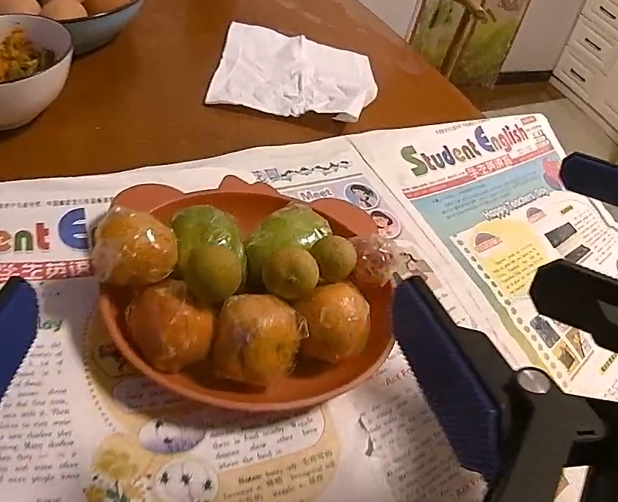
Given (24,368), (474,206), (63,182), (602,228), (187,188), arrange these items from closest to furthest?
(24,368)
(63,182)
(187,188)
(474,206)
(602,228)

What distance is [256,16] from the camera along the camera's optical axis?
51.4 centimetres

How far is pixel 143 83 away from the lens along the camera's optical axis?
36.5 cm

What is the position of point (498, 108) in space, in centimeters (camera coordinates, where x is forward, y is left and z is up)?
(228.0, -104.9, 70.1)

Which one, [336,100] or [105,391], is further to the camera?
[336,100]

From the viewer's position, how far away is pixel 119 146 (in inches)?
12.17

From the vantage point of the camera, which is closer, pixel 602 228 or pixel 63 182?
pixel 63 182

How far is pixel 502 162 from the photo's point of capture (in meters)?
0.427

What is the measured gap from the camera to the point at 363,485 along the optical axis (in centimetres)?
21.1

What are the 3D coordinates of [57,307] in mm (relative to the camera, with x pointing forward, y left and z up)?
(218, 129, -34)

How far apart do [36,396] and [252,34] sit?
42.7 centimetres

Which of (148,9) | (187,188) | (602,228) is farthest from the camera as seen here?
(148,9)

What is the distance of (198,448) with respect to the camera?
0.200 meters

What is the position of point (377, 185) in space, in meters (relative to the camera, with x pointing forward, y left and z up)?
(0.358, -0.054, 0.049)

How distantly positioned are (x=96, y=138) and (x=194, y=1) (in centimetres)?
30.0

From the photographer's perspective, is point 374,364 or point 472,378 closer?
point 472,378

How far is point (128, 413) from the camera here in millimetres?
199

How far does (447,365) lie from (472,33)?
2.243m

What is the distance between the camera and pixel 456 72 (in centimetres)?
210.4

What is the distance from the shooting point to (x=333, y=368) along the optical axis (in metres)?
0.239

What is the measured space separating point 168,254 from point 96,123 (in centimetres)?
17.8

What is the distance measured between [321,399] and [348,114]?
0.826ft

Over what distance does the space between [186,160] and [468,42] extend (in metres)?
2.076
